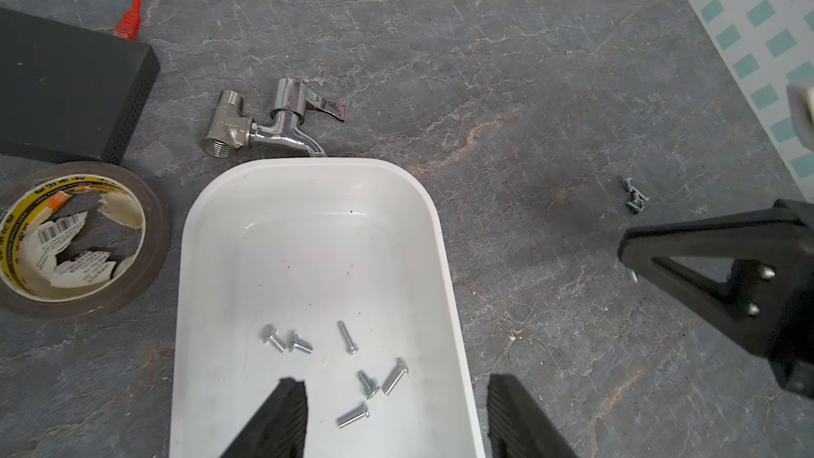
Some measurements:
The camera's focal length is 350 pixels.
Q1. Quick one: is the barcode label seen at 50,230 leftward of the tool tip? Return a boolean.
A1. true

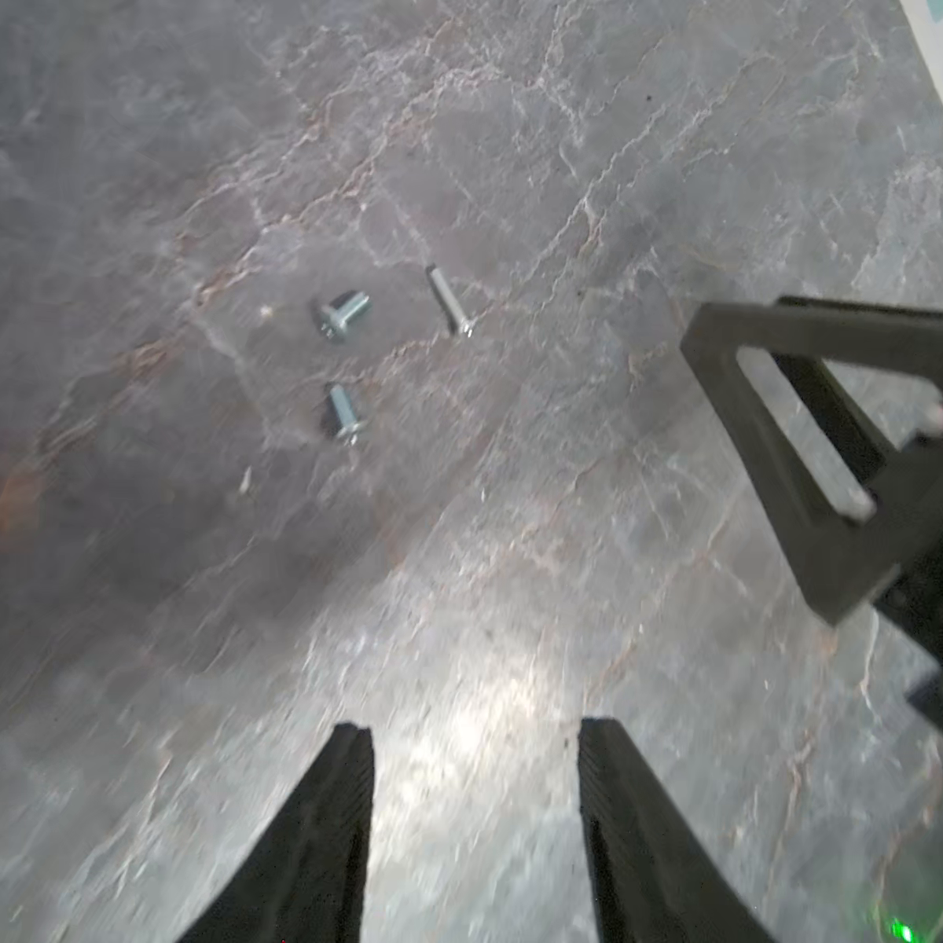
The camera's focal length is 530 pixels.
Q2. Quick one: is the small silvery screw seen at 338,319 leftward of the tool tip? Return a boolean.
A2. true

